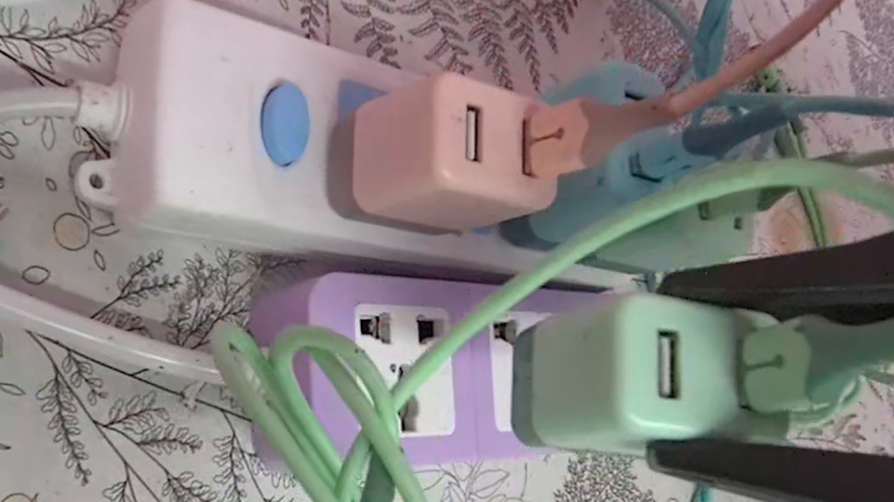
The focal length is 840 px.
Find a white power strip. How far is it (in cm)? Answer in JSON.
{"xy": [206, 180], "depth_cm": 20.3}
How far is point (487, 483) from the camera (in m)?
0.285
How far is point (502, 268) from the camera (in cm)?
26.2
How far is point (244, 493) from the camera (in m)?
0.232
